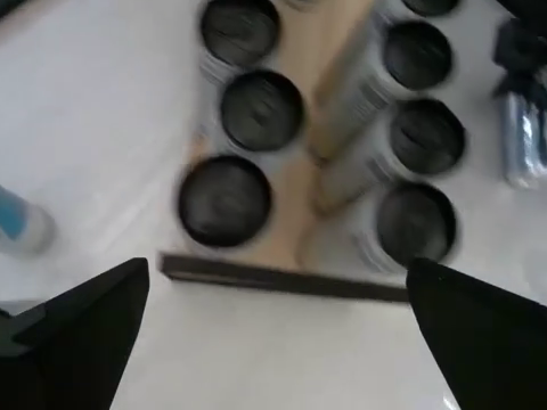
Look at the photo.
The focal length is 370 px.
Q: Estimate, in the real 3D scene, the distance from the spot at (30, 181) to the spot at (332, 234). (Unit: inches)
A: 12.2
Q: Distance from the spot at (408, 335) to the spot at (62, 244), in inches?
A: 15.1
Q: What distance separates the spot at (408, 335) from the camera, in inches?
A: 16.5
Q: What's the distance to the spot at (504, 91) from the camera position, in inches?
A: 19.8
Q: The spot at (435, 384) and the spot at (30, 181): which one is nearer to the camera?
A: spot at (30, 181)
